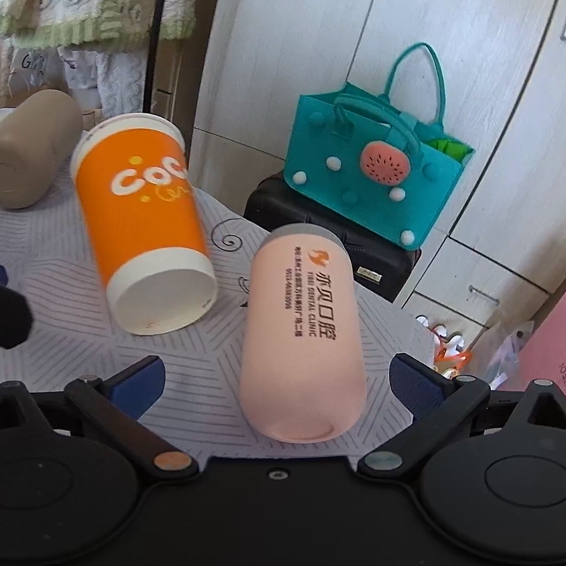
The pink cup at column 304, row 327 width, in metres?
0.06
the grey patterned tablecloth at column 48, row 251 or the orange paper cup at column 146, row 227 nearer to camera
orange paper cup
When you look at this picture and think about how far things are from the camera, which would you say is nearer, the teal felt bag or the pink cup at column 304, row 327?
pink cup
